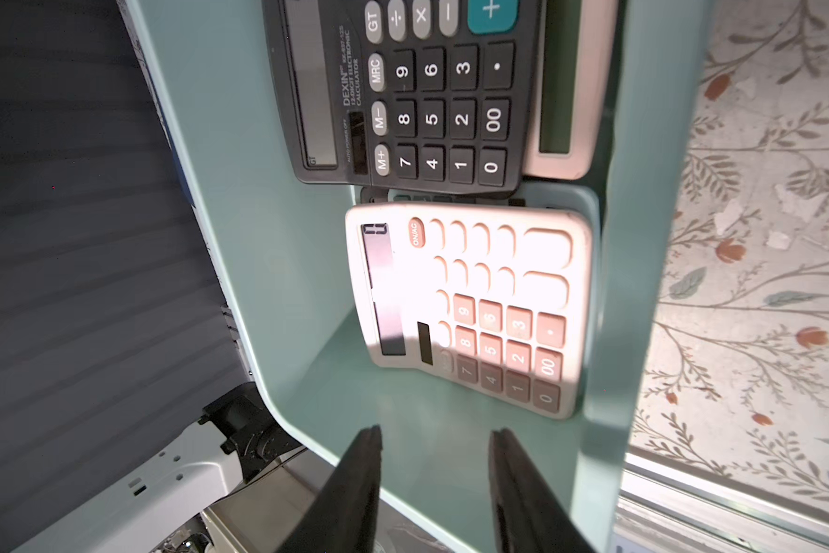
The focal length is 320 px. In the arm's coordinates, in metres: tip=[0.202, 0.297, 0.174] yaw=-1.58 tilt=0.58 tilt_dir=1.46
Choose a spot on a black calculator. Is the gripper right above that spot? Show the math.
Black calculator: pixel (429, 94)
Going straight down, the gripper lands at: (540, 299)
Error right in the picture ≈ -0.071 m
Error up in the picture ≈ 0.095 m
Picture right, in the arm's axes = (cos(yaw), sin(yaw)) = (cos(-1.58), sin(-1.58)) = (-0.009, -1.000)
Picture up, in the arm's axes = (-sin(yaw), cos(yaw)) = (1.000, -0.009)
Move = error right × picture right + error up × picture up = -0.071 × (-0.009, -1.000) + 0.095 × (1.000, -0.009) = (0.096, 0.070) m
Goal = tip + move = (0.202, 0.297) + (0.096, 0.070) = (0.298, 0.367) m
Length of the move = √(0.096² + 0.070²) = 0.119 m
Lined up (within 0.02 m)? 0.119 ≥ 0.02, so no
